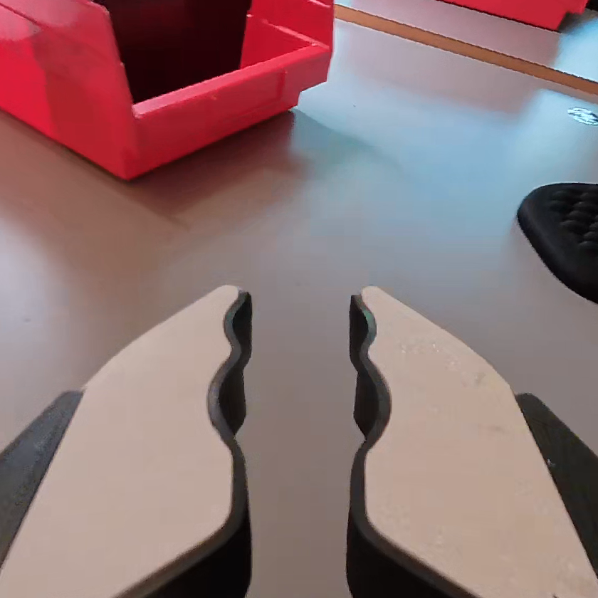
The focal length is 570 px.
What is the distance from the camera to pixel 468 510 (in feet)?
0.238

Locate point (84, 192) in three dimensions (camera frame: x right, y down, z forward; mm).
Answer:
(-130, -63, 353)

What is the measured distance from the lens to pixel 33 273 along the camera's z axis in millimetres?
295

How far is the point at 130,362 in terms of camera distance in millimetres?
100

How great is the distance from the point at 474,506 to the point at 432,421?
1.7 cm

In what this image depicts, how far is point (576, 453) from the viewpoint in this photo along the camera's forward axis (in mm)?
82

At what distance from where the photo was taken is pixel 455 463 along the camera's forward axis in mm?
80

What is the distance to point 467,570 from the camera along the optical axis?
0.214 ft

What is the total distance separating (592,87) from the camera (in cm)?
64.3

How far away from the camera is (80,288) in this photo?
293 millimetres

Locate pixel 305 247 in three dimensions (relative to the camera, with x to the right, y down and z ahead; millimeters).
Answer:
(4, -30, 350)

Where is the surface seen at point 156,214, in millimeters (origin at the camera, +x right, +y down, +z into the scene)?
(-86, -49, 349)

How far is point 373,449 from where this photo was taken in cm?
8.3
